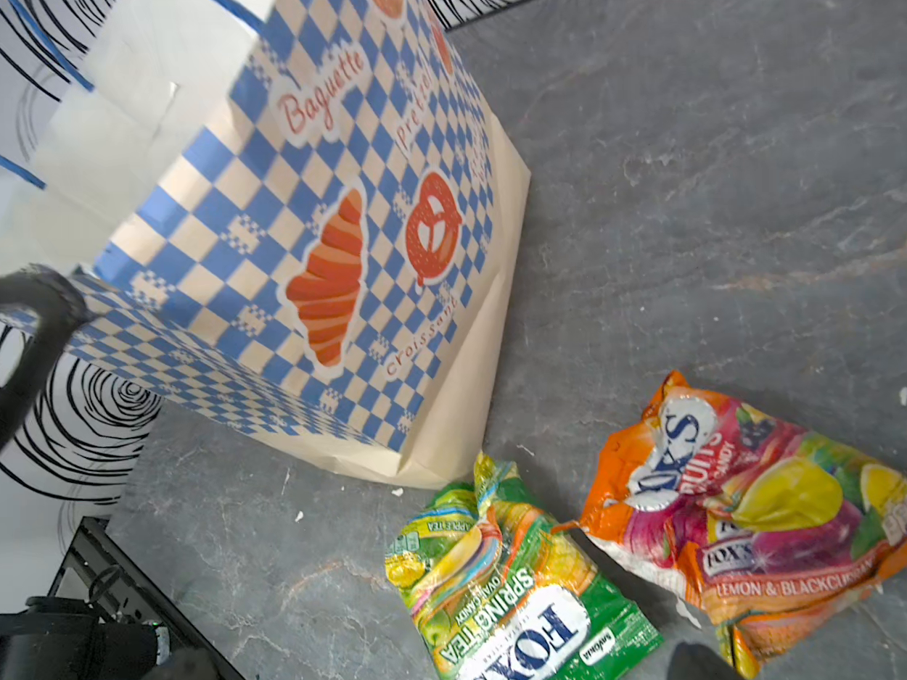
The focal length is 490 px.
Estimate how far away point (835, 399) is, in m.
0.260
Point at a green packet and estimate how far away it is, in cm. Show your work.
Pixel: (534, 635)
Edges: (435, 667), (576, 546)
Size in pixels = sqrt((576 - 435)^2 + (667 - 546)^2) = 186 px
Actual size ≈ 10.8 cm
Distance = focal length * actual size / size in pixels = 490 * 10.8 / 186 = 28.5 cm
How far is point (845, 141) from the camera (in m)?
0.301
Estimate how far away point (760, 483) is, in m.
0.218
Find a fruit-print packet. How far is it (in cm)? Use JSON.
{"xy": [737, 508], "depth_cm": 22.3}
